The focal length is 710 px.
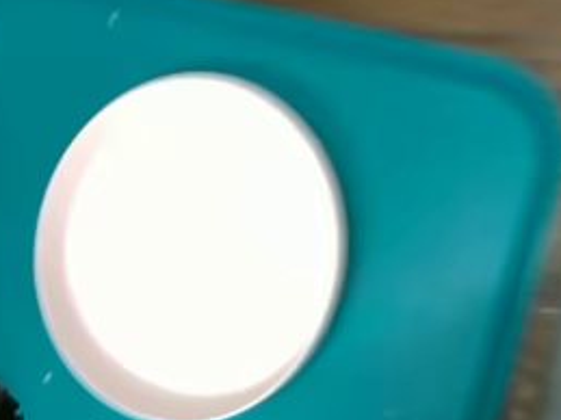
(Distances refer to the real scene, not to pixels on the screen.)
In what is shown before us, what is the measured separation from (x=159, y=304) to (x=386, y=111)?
0.17 metres

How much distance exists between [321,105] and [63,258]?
181 mm

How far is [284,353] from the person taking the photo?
1.219 ft

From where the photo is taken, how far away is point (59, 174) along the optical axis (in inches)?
16.99

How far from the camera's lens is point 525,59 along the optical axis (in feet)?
1.12

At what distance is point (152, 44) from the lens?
0.43 metres

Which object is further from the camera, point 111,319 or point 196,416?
point 111,319

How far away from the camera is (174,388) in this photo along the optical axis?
1.294 ft

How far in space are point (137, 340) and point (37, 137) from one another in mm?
149

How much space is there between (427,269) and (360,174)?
2.37 inches

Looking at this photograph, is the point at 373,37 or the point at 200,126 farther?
the point at 200,126

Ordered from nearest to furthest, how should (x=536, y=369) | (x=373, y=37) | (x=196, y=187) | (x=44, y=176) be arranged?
(x=536, y=369), (x=373, y=37), (x=196, y=187), (x=44, y=176)

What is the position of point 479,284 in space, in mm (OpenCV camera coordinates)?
(96, 36, 338)

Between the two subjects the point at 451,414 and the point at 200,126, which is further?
the point at 200,126

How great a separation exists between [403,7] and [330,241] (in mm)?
131

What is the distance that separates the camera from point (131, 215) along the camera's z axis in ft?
1.36

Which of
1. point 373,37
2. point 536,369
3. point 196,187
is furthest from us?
point 196,187

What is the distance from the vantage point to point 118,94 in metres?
0.43

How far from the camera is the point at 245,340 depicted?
0.38m

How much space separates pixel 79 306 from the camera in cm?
42.1

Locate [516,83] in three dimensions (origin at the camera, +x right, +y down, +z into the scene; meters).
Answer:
(0.115, -0.062, 0.335)

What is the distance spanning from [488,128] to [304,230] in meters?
0.11

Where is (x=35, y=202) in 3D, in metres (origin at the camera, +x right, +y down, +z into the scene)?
(-0.153, -0.005, 0.448)
